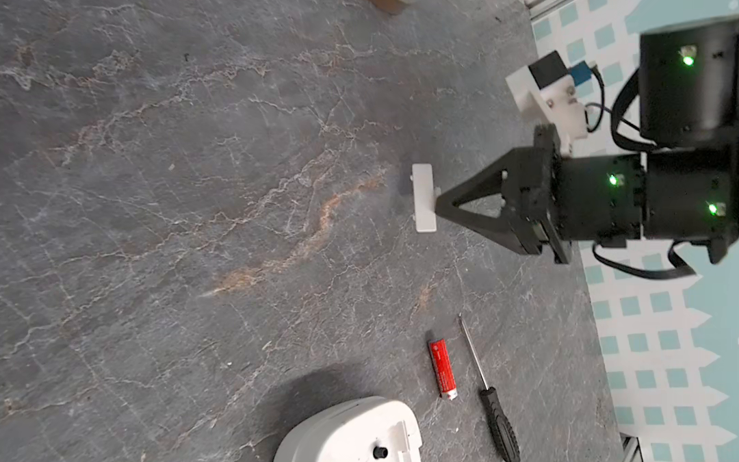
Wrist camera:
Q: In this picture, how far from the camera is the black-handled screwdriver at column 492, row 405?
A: Its depth is about 407mm.
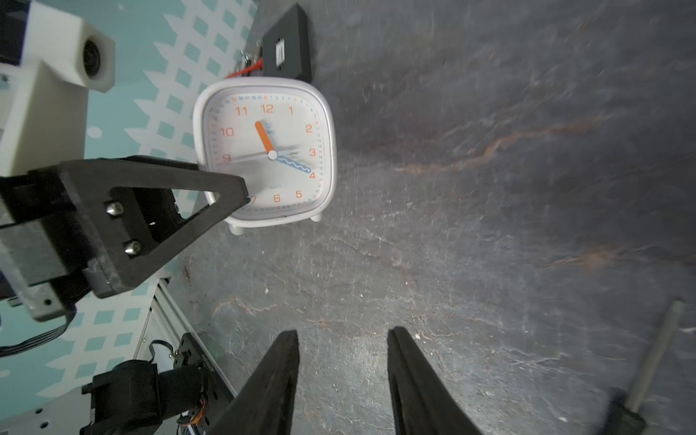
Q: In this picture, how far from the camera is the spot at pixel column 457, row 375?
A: Its depth is about 215mm.
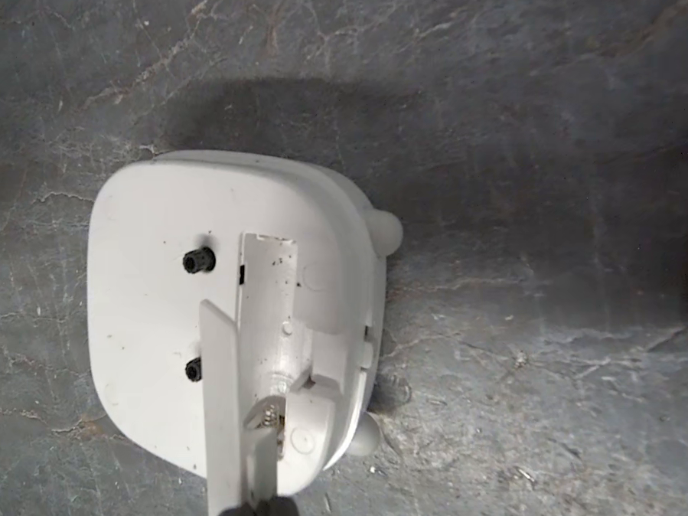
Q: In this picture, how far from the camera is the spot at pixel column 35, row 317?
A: Its depth is about 225mm.
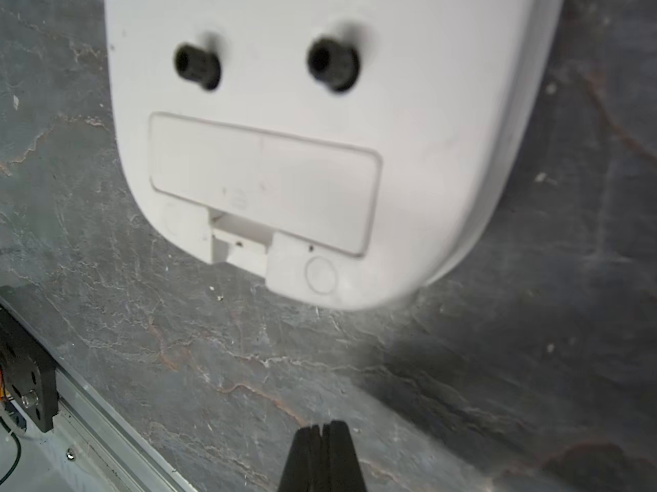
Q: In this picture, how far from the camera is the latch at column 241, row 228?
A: Its depth is about 77mm.
